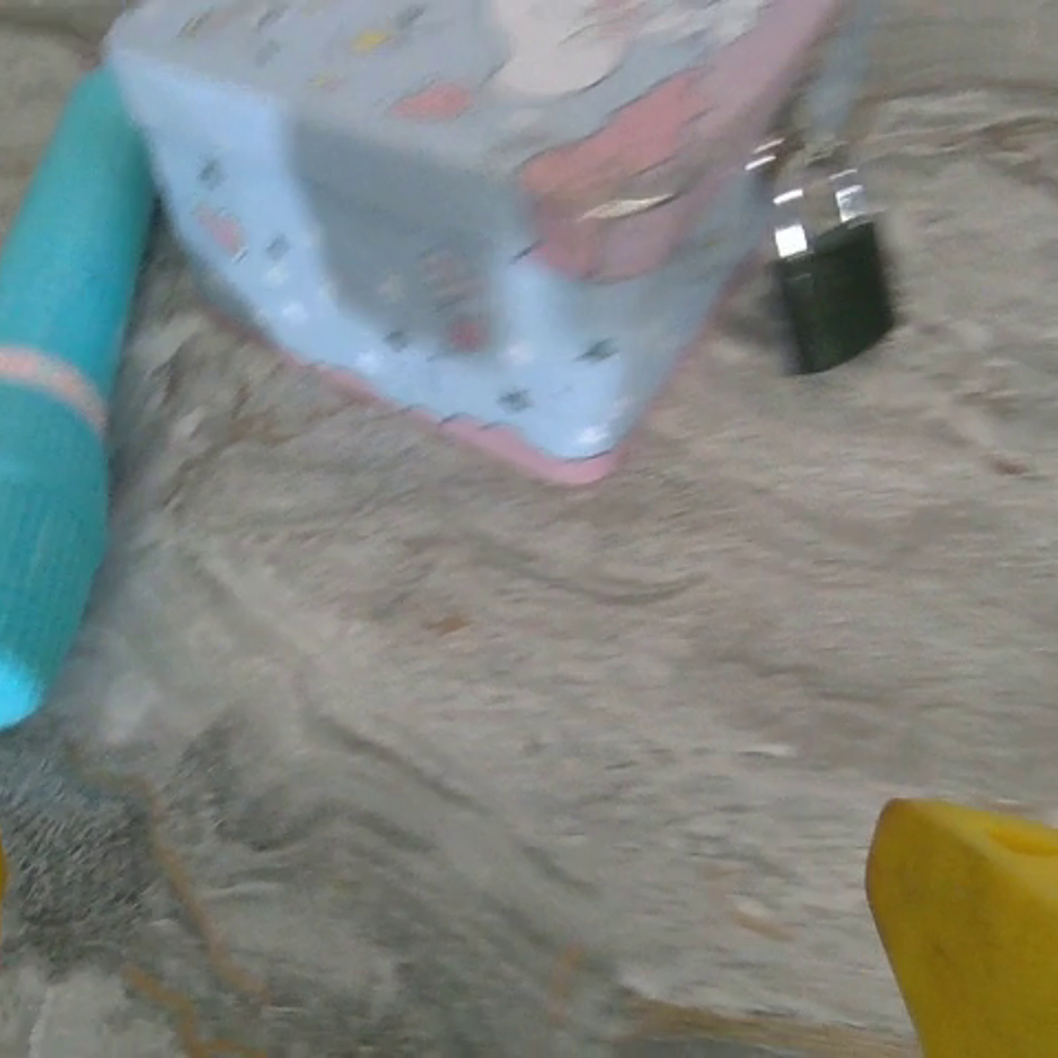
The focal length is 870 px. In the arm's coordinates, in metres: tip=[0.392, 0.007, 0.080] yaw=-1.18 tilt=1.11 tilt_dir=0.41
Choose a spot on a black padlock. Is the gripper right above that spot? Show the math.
Black padlock: pixel (836, 307)
Where the gripper would land: (447, 974)
Error right in the picture ≈ 0.096 m
Error up in the picture ≈ 0.138 m
Picture right, in the arm's axes = (cos(yaw), sin(yaw)) = (cos(-1.18), sin(-1.18)) = (0.381, -0.925)
Picture up, in the arm's axes = (-sin(yaw), cos(yaw)) = (0.925, 0.381)
Move = error right × picture right + error up × picture up = 0.096 × (0.381, -0.925) + 0.138 × (0.925, 0.381) = (0.164, -0.036) m
Goal = tip + move = (0.392, 0.007) + (0.164, -0.036) = (0.556, -0.029) m
Length of the move = √(0.164² + (-0.036)²) = 0.168 m
Lined up (within 0.02 m)? 0.168 ≥ 0.02, so no
